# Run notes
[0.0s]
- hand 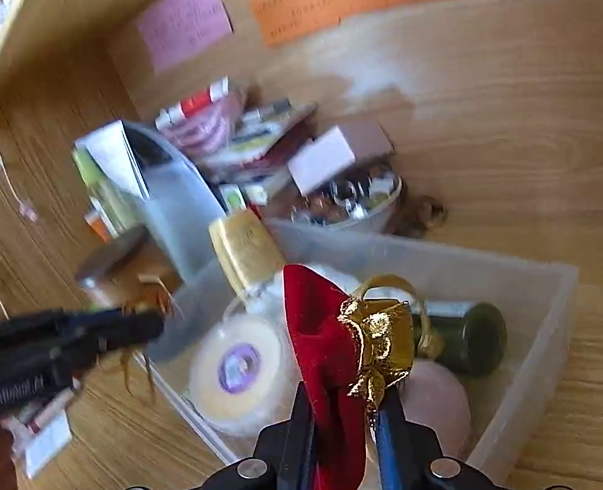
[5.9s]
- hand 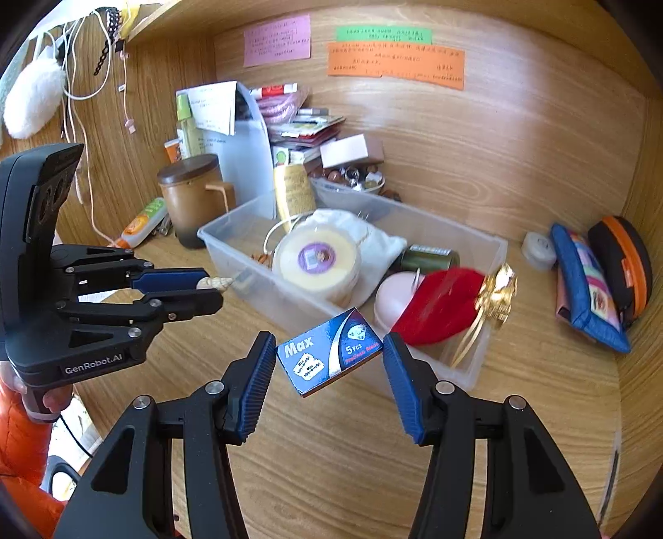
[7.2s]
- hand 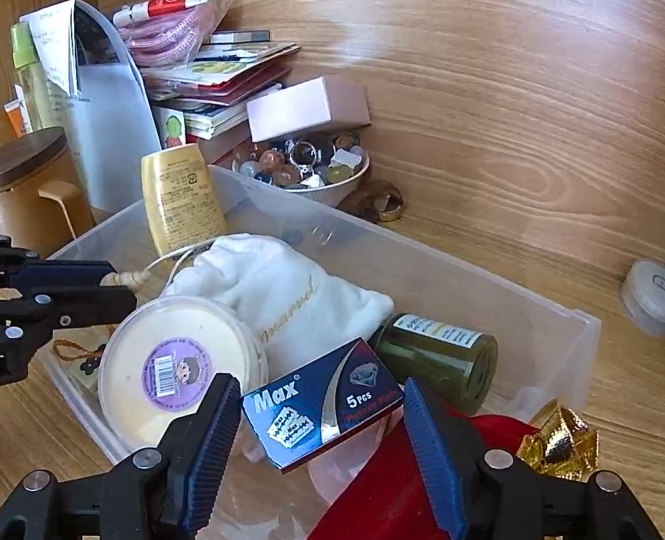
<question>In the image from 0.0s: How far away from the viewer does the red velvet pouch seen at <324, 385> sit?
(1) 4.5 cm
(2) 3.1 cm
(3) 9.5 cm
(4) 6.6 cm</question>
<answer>(3) 9.5 cm</answer>
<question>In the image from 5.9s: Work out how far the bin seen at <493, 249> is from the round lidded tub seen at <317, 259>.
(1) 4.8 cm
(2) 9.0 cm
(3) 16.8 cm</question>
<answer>(3) 16.8 cm</answer>
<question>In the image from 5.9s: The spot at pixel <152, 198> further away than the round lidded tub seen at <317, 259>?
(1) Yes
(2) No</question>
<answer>(1) Yes</answer>
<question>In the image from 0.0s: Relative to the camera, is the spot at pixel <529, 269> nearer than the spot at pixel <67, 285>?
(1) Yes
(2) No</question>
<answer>(1) Yes</answer>
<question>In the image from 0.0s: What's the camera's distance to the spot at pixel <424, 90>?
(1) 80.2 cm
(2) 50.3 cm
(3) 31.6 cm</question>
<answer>(3) 31.6 cm</answer>
